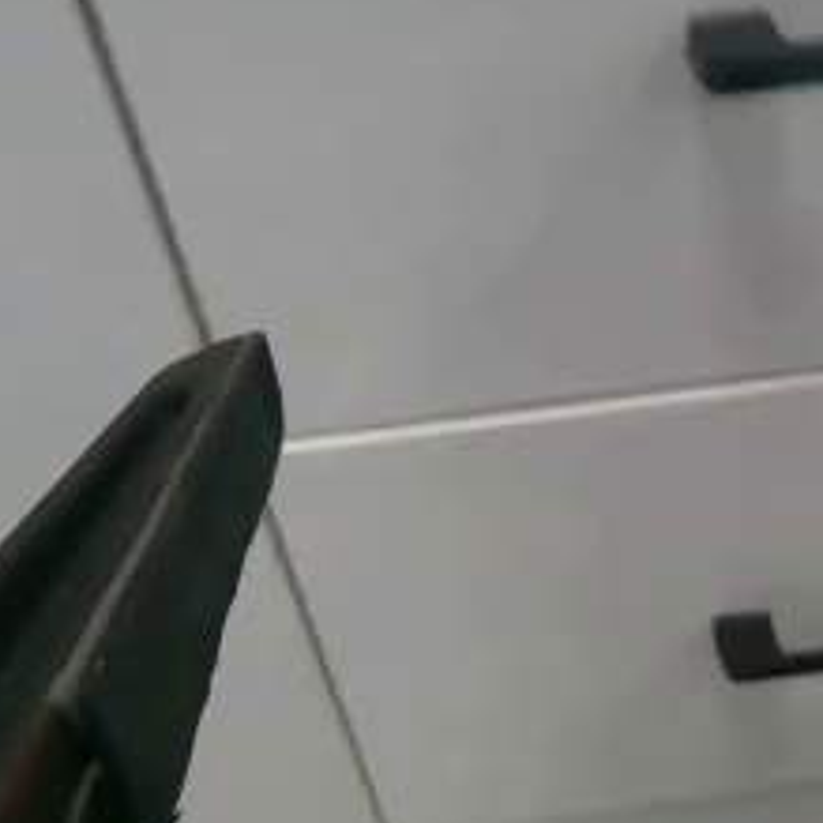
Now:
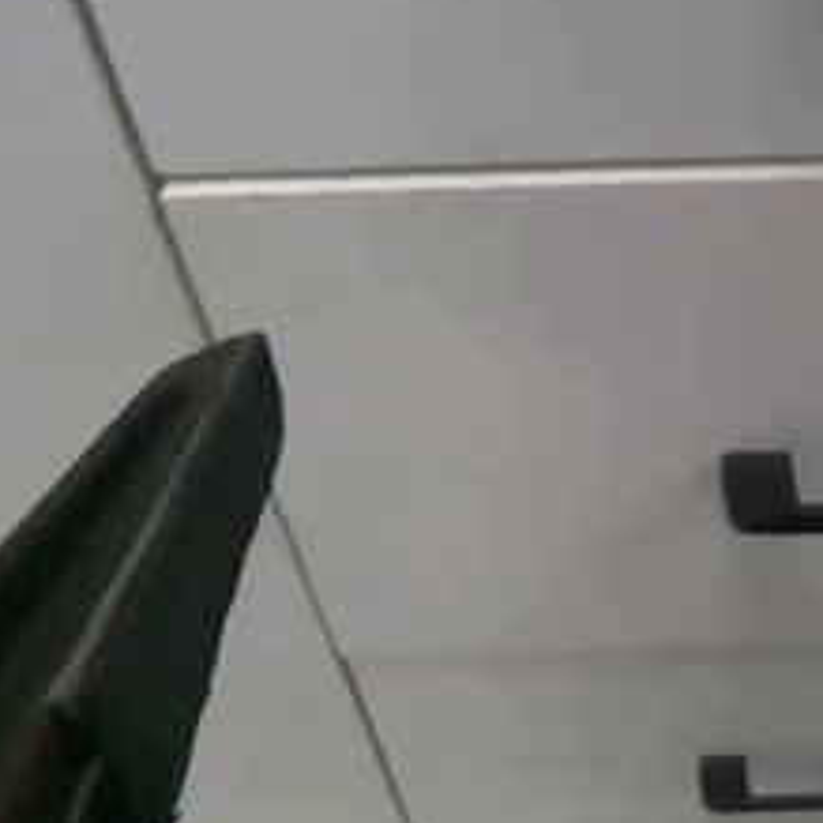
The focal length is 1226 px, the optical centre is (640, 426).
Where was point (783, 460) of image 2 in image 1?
[764, 618]
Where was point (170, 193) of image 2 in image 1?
hidden
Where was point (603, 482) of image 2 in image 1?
[612, 657]
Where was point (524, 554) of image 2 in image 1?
[549, 728]
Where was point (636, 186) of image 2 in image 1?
[621, 414]
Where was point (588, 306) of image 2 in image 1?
[589, 511]
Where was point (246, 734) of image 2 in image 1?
out of view
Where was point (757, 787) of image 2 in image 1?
out of view
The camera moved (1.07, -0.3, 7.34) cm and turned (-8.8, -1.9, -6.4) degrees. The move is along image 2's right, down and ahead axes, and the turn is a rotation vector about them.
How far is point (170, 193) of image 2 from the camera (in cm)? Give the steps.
In image 1: hidden, so can't triangulate
Estimated depth ~ 27.6 cm
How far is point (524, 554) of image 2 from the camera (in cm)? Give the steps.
In image 1: (549, 728)
Lens distortion: small
With the camera's turn undone = (549, 728) rotated by (8.8, 1.9, 6.4) degrees = (570, 525)
Parallax in x = 570 - 524 = 46 px
Pixels from centre = 570 - 640 = -70 px
Depth = (focal length * move right - pixels from centre * move ahead) / parallax = (1226 * 1.07 - (-70) * 7.34) / 46 = (1311.82 - (-513.8)) / 46 = 1825.62 / 46 = 39.7 cm
